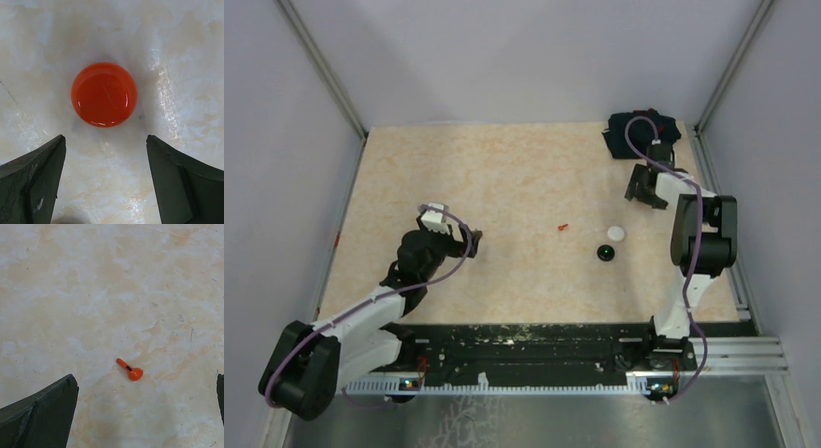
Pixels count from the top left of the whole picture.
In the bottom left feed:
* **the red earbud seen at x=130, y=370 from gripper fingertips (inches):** 4
